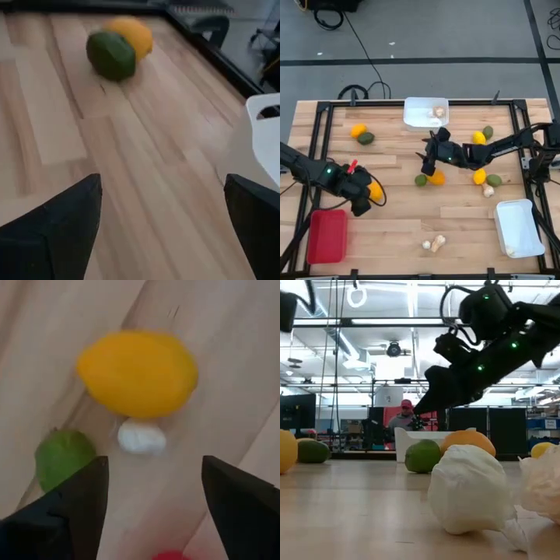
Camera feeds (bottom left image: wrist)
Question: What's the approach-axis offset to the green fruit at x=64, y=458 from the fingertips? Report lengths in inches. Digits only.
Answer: 2.1

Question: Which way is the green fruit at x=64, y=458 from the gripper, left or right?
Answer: left

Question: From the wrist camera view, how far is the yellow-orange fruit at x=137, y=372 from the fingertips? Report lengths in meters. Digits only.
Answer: 0.066

